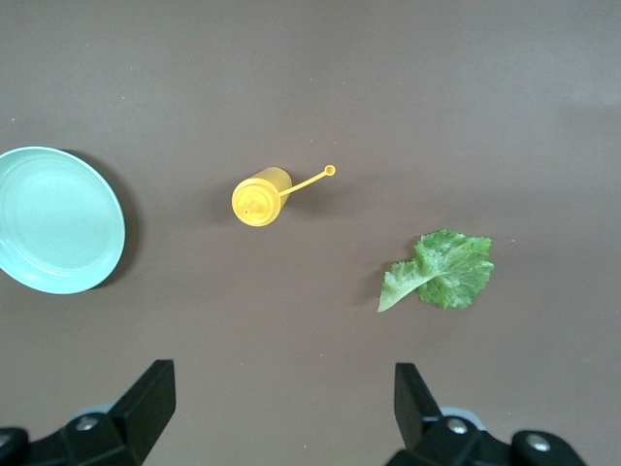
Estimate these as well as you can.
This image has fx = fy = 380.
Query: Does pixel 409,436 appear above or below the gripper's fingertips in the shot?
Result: below
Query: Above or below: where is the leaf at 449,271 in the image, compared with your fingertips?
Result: above
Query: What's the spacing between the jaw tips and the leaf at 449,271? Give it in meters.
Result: 0.388 m
